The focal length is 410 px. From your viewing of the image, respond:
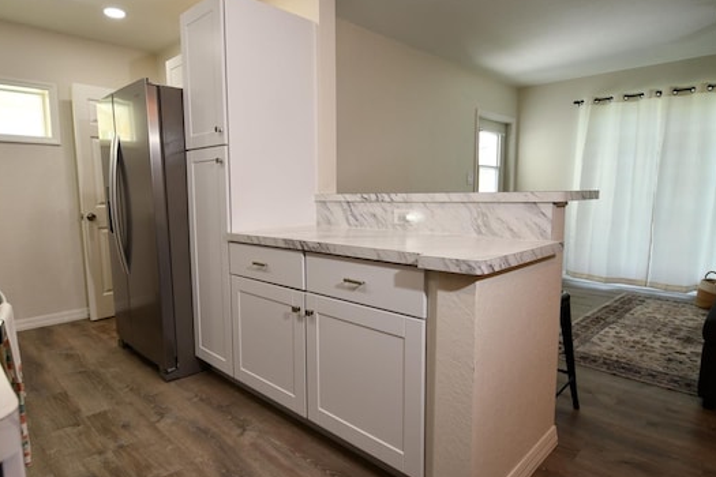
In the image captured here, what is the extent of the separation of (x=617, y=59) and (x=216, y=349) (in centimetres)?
493

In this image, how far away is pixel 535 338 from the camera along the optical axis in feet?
5.42

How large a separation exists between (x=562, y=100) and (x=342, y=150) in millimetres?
3529

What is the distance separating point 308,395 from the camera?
180 centimetres

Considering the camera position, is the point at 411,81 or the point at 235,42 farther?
the point at 411,81

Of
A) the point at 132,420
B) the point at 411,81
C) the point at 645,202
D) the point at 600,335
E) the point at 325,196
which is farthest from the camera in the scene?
the point at 645,202

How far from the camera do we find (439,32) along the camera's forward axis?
3.67 meters

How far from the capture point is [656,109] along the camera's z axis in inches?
185

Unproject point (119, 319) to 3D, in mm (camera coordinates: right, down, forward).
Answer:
(-1709, 579, 2824)

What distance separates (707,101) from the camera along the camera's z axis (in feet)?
14.6

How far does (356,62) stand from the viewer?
11.4 feet

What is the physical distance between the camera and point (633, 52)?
437cm

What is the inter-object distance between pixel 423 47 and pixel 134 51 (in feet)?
8.99

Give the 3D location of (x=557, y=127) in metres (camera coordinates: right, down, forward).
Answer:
(2.54, -1.43, 5.47)

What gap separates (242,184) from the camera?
2.18 m

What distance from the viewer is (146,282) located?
96.1 inches

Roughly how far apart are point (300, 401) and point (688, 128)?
4.94 m

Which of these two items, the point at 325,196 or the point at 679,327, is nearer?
the point at 325,196

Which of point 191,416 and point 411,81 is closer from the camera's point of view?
point 191,416

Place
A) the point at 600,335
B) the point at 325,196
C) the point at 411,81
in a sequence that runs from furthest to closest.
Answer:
the point at 411,81, the point at 600,335, the point at 325,196

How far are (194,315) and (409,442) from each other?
1591mm

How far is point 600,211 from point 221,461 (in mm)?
4960

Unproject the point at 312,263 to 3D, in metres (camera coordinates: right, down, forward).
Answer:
(-0.19, 0.11, 1.71)
